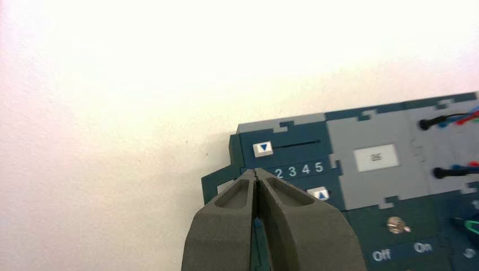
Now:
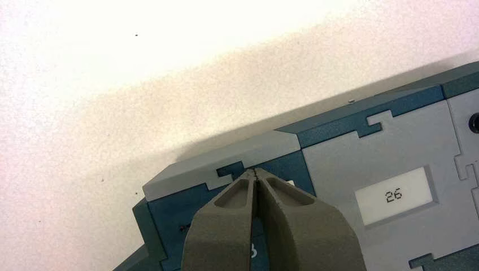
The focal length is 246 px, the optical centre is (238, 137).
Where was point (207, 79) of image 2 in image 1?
[265, 93]
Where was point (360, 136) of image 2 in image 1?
[358, 120]
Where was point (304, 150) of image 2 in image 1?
[327, 121]
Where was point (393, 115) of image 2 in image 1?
[377, 112]
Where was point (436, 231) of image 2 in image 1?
[401, 183]
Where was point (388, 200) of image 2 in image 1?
[372, 159]
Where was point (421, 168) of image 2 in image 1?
[392, 144]
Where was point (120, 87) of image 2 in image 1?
[212, 87]
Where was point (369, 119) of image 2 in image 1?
[363, 112]
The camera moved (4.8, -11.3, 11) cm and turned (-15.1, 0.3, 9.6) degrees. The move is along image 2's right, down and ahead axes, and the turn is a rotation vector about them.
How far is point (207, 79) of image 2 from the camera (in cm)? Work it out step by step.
Same point in image 1: (265, 93)
Lens distortion: small
With the camera's turn undone = (265, 93) rotated by (15.1, -0.3, -9.6) degrees = (252, 17)
Parallax in y = 17 - 79 = -62 px
Pixels from centre = 17 - 137 = -120 px
Depth = (focal length × move down - pixels from centre × move ahead) / parallax = (246 × (-11.3) - (-120) × 11) / (-62) = (-2779.8 - (-1320)) / (-62) = -1459.8 / (-62) = 23.5 cm
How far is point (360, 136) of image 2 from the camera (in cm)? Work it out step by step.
Same point in image 1: (358, 120)
Lens distortion: small
With the camera's turn undone = (358, 120) rotated by (15.1, -0.3, -9.6) degrees = (354, 31)
Parallax in y = 31 - 136 = -105 px
Pixels from centre = 31 - 137 = -106 px
Depth = (focal length × move down - pixels from centre × move ahead) / parallax = (246 × (-11.3) - (-106) × 11) / (-105) = (-2779.8 - (-1166)) / (-105) = -1613.8 / (-105) = 15.4 cm
